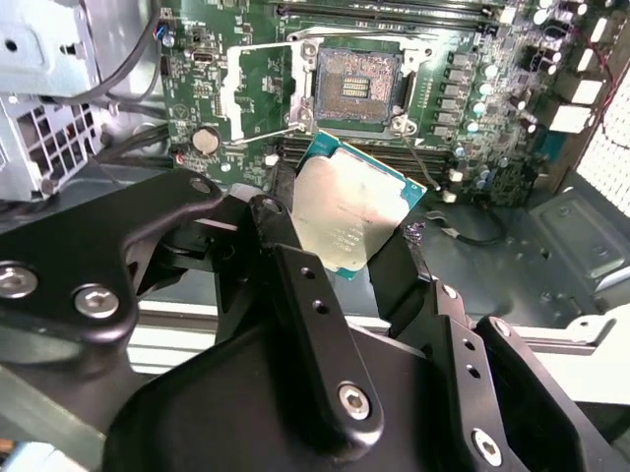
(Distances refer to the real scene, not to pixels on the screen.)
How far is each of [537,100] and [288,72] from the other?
0.186 metres

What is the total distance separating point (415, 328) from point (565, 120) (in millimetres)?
238

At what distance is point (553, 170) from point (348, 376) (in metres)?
0.303

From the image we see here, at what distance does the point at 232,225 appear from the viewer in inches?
4.22

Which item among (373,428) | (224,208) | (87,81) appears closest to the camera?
(373,428)

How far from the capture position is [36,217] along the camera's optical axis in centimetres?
27.5

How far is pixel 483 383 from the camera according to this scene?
0.083m

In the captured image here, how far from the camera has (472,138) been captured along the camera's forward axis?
1.005 ft

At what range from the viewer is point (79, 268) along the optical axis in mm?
65

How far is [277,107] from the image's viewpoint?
0.973 feet

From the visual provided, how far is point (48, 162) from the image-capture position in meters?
0.261

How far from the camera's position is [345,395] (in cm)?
6.2

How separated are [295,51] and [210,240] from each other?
0.202 meters

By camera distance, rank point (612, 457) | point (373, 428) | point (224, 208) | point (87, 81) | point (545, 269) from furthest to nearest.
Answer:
point (545, 269)
point (87, 81)
point (224, 208)
point (612, 457)
point (373, 428)

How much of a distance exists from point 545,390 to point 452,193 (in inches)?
9.65

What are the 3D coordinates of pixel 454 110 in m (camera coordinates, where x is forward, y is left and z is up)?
(0.293, -0.106, 0.093)

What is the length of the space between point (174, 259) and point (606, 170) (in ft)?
0.905

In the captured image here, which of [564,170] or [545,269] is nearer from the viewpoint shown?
[545,269]

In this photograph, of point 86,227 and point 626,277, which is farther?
point 626,277

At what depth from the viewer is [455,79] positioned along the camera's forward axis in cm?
27.5

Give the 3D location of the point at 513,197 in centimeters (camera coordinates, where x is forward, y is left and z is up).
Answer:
(33.6, -17.3, 3.2)

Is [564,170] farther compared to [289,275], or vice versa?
[564,170]

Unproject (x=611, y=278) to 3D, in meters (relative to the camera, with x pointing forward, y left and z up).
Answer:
(0.214, -0.166, -0.025)
